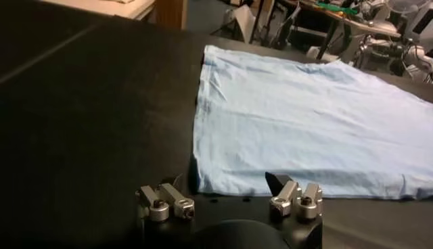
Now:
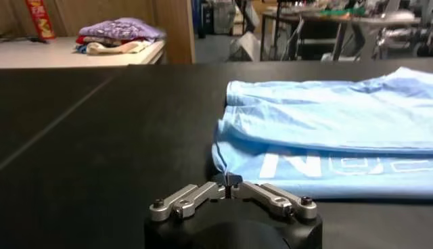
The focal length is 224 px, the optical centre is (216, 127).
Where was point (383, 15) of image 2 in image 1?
[371, 22]
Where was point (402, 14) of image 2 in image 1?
[387, 25]
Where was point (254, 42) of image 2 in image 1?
[249, 18]
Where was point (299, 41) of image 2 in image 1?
[292, 27]
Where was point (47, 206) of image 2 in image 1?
[25, 138]
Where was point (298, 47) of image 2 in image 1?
[291, 32]
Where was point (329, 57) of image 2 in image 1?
[315, 51]
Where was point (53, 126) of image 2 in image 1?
[30, 64]
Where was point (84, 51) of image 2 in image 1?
out of view
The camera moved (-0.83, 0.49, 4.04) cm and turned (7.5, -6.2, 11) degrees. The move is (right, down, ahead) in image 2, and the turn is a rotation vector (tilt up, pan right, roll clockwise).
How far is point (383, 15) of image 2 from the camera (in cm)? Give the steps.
Same point in image 1: (371, 22)
Lens distortion: small
With the camera's turn undone = (371, 22) rotated by (-7.5, 6.2, -11) degrees = (377, 19)
Shift in x = 377 - 383 = -6 px, too small to triangulate
Depth ≈ 148.2 cm
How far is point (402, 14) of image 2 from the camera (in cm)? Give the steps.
Same point in image 1: (387, 25)
Lens distortion: small
With the camera's turn undone = (387, 25) rotated by (-7.5, 6.2, -11) degrees = (395, 18)
Shift in x = 395 - 402 = -7 px, too small to triangulate
Depth ≈ 143.3 cm
